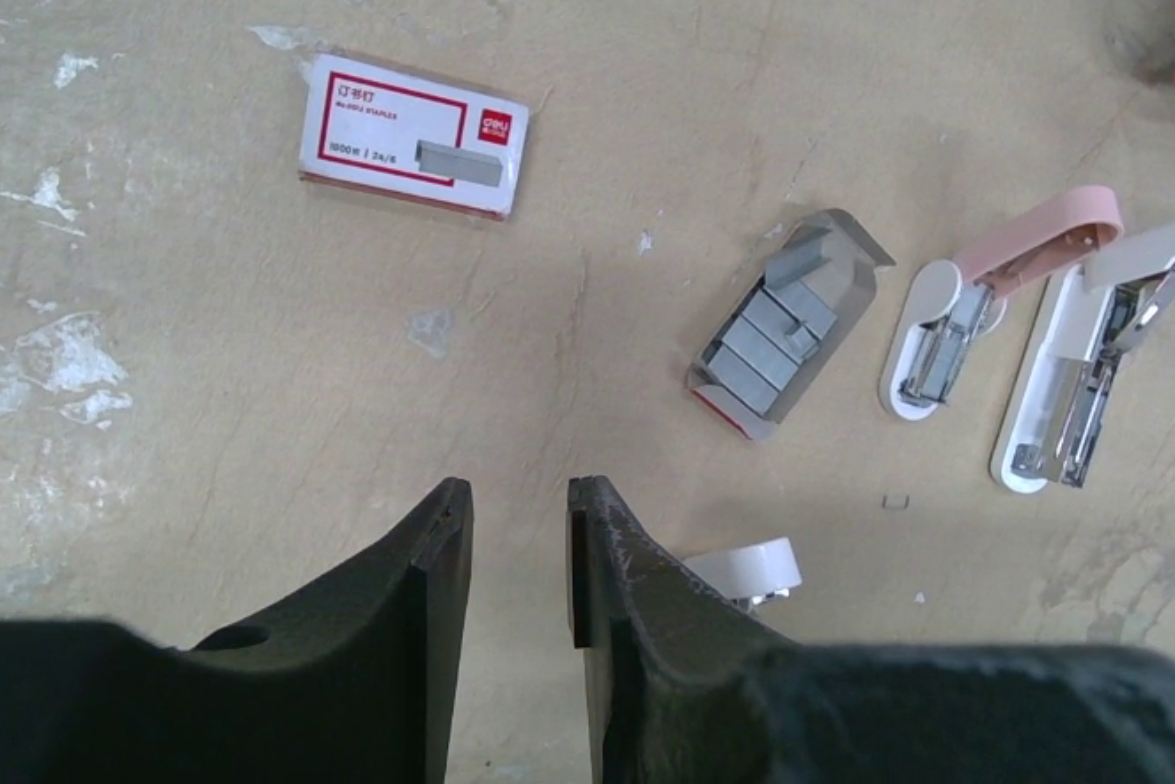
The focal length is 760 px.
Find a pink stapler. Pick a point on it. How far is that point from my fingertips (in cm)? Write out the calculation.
Where the fingertips would meet: at (529, 494), depth ≈ 14.8 cm
Pink stapler: at (963, 288), depth ≈ 29.7 cm
Forward = object depth − fingertip depth = 29.7 − 14.8 = 14.9 cm
Right of the fingertips ≈ 16.2 cm
Down from the fingertips ≈ -5.5 cm
Straight-line distance = √(forward² + right² + down²) = √(14.9² + 16.2² + (-5.5)²) = 22.7 cm
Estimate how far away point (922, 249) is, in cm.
31.9
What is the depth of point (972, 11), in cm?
30.9
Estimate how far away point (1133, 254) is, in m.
0.304
